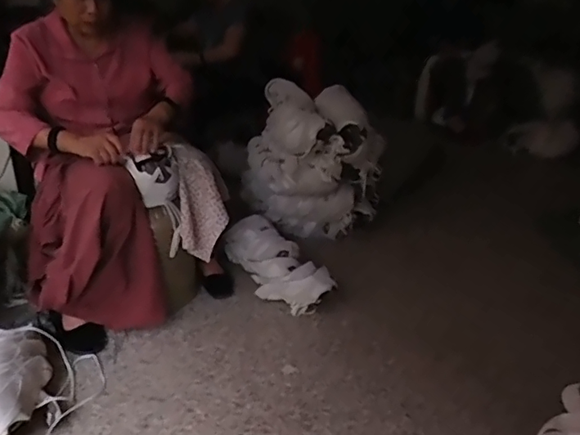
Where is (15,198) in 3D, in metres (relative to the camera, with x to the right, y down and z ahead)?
(-0.936, -0.065, 1.735)

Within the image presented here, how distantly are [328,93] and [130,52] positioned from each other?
0.759 m

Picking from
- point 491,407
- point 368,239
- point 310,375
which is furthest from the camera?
point 368,239

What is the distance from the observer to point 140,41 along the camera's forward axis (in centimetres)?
146.4

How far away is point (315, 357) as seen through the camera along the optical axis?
126.3 centimetres

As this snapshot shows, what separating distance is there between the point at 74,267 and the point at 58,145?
1.067 feet

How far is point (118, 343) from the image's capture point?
1.315 meters

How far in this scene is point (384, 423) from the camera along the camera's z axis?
1.116 meters

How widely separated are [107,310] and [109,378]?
173mm

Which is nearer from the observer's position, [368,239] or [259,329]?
[259,329]

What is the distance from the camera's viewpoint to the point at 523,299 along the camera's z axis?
1693 mm

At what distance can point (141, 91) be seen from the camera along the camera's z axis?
146.8cm

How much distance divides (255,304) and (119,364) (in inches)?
15.67

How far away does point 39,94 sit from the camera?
1.362 meters

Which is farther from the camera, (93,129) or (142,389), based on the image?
(93,129)

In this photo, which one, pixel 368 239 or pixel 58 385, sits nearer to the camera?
pixel 58 385

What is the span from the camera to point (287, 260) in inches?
59.36

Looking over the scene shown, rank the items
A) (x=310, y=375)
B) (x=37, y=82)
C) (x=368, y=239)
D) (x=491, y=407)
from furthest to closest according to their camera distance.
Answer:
(x=368, y=239)
(x=37, y=82)
(x=310, y=375)
(x=491, y=407)

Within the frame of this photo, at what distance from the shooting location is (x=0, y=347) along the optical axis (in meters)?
1.102

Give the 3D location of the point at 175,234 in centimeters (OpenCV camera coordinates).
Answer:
(-30.1, 4.4, 133.7)

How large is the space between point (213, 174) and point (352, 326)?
1.827 ft

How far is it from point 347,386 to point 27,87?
1.128 meters

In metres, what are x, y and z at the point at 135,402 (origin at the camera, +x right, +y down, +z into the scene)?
(-0.347, 0.416, 1.143)
